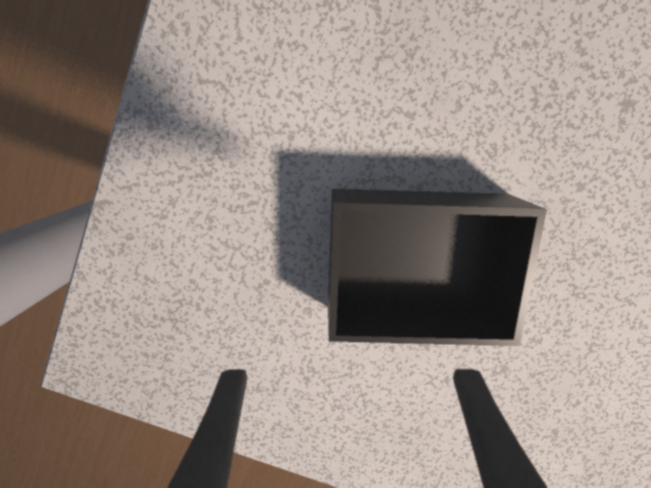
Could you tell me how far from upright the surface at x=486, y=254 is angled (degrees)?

90

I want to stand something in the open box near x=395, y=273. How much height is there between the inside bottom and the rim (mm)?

31

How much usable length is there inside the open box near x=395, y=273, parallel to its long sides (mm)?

79

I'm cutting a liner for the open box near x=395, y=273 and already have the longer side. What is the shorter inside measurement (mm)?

56

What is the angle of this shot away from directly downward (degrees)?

17

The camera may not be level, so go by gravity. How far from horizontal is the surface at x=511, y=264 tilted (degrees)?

90

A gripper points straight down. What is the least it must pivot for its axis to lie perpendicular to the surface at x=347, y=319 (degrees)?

90

